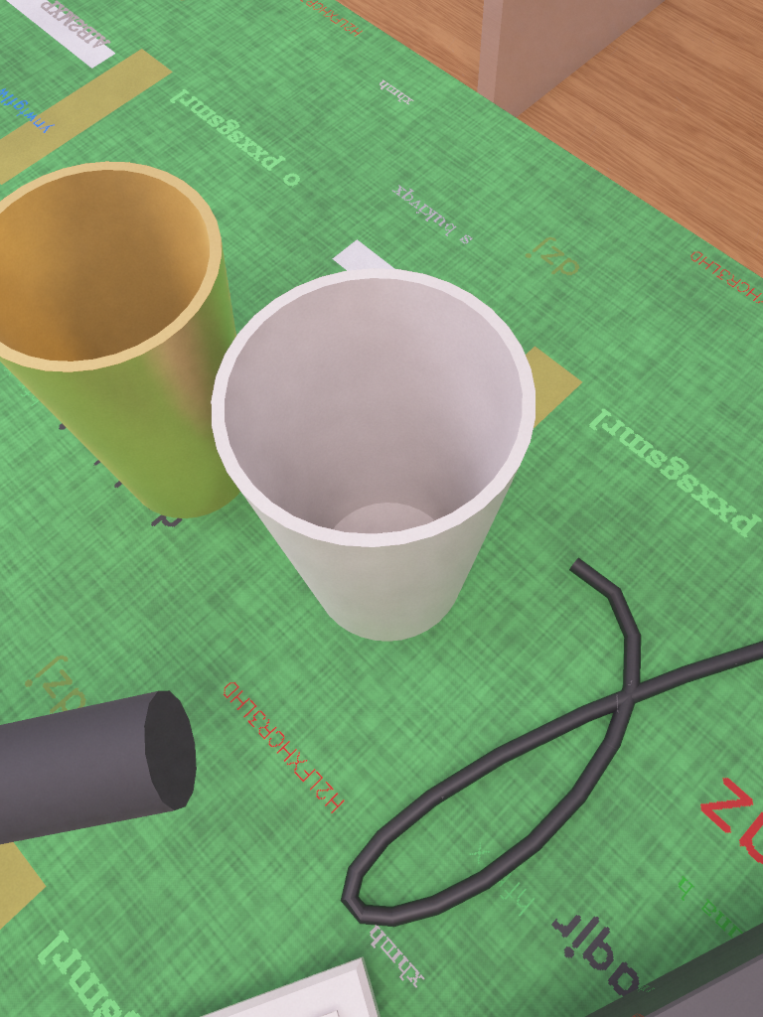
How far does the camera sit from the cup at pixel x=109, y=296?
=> Roughly 26.8 centimeters.
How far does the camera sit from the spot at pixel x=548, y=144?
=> Roughly 37.5 centimeters.
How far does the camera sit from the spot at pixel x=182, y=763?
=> Roughly 16.2 centimeters.
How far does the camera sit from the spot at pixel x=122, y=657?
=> Roughly 28.6 centimeters.
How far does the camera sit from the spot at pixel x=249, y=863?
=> Roughly 25.8 centimeters.
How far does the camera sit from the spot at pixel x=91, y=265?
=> Roughly 25.7 centimeters.
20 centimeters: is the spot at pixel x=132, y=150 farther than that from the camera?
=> Yes.
